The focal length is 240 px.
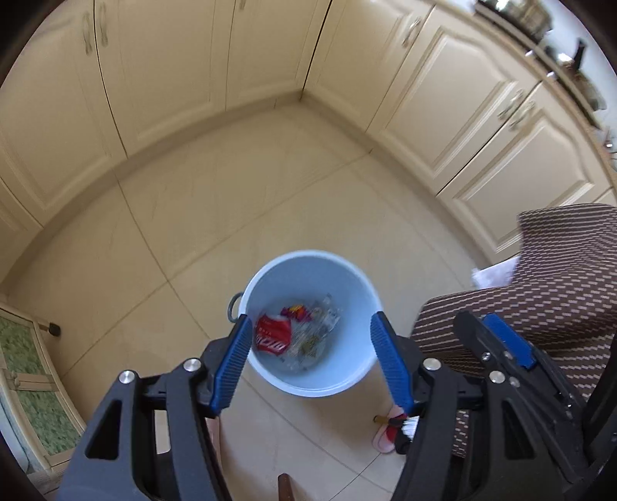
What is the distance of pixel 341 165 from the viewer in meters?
0.90

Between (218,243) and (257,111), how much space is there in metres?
0.68

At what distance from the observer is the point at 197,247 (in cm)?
62.7

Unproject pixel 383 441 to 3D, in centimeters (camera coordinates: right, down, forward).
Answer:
(21.0, 52.6, 50.8)

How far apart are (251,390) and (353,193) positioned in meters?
0.73

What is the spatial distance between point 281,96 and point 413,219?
0.82m

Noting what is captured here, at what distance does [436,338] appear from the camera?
1.090 ft

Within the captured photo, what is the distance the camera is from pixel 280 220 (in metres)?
0.73

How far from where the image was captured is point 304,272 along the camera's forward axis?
0.46m

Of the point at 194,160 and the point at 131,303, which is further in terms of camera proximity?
the point at 194,160

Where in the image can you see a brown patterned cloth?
(540, 285)

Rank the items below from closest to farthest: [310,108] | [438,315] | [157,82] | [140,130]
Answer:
[438,315], [157,82], [140,130], [310,108]

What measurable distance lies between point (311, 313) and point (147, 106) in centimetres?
81.6

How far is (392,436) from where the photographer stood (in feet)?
1.66

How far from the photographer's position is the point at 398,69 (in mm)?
612

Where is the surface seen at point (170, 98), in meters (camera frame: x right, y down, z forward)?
(-0.461, -0.525, 0.549)

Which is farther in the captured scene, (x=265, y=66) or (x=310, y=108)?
(x=310, y=108)

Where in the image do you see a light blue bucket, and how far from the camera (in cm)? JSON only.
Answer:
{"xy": [308, 269], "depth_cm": 45.3}

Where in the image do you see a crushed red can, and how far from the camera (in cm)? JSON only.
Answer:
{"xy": [272, 338], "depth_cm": 54.2}

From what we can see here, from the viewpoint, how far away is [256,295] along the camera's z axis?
0.41 metres
